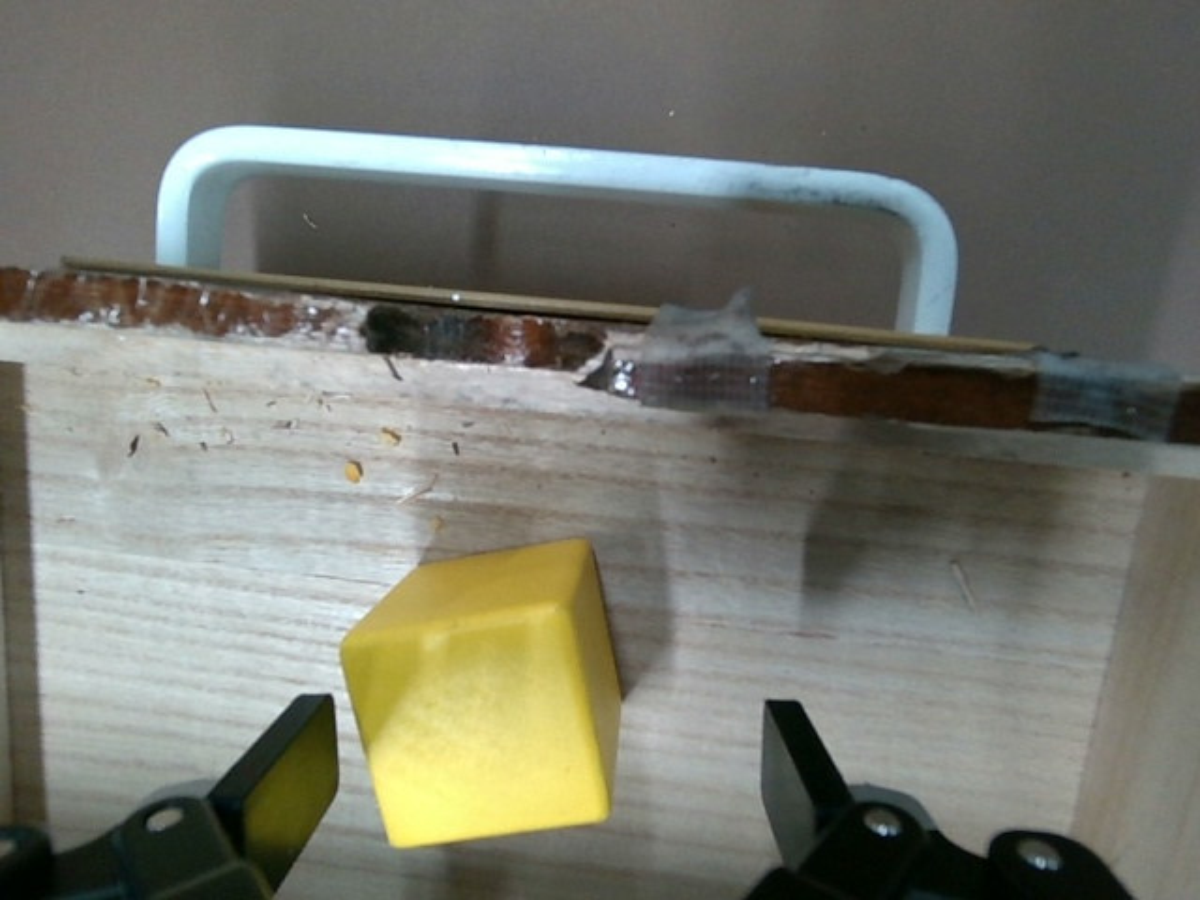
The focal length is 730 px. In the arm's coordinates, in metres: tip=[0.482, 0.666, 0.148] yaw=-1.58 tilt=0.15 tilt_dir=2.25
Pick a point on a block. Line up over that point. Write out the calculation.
Block: pixel (486, 696)
Spot straight below the gripper: (556, 717)
Gap right in the picture ≈ -0.011 m
Gap up in the picture ≈ 0.015 m
Picture right, in the arm's axes = (cos(yaw), sin(yaw)) = (cos(-1.58), sin(-1.58)) = (-0.009, -1.000)
Picture up, in the arm's axes = (-sin(yaw), cos(yaw)) = (1.000, -0.009)
Move = gap right · picture right + gap up · picture up = -0.011 · (-0.009, -1.000) + 0.015 · (1.000, -0.009) = (0.015, 0.011) m
Goal = tip + move = (0.482, 0.666) + (0.015, 0.011) = (0.497, 0.677) m
Distance to move = √(0.015² + 0.011²) = 0.019 m
Lined up before moving (within 0.02 m)? 0.019 < 0.02, so yes
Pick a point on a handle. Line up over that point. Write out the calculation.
Handle: pixel (544, 165)
Spot straight below the gripper: (556, 717)
Gap right in the picture ≈ 0.000 m
Gap up in the picture ≈ 0.119 m
Picture right, in the arm's axes = (cos(yaw), sin(yaw)) = (cos(-1.58), sin(-1.58)) = (-0.009, -1.000)
Picture up, in the arm's axes = (-sin(yaw), cos(yaw)) = (1.000, -0.009)
Move = gap right · picture right + gap up · picture up = 0.000 · (-0.009, -1.000) + 0.119 · (1.000, -0.009) = (0.119, -0.001) m
Goal = tip + move = (0.482, 0.666) + (0.119, -0.001) = (0.601, 0.665) m
Distance to move = √(0.119² + (-0.001)²) = 0.119 m
Lined up before moving (within 0.02 m)? 0.119 ≥ 0.02, so no
